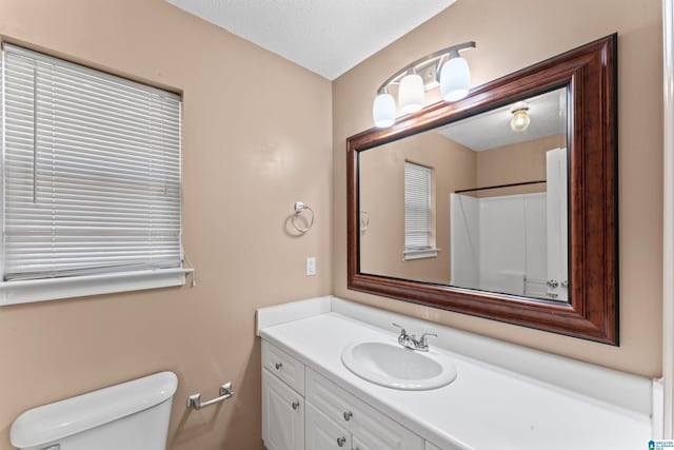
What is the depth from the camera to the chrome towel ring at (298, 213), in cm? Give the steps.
Edge pixels: (301, 201), (301, 235)
Real size across the line of sight ≈ 20.6 cm
Apparent size = 235 - 201 = 34 px
Focal length ≈ 310 px
Distance = focal length * real size / apparent size = 310 * 20.6 / 34 = 187.8 cm
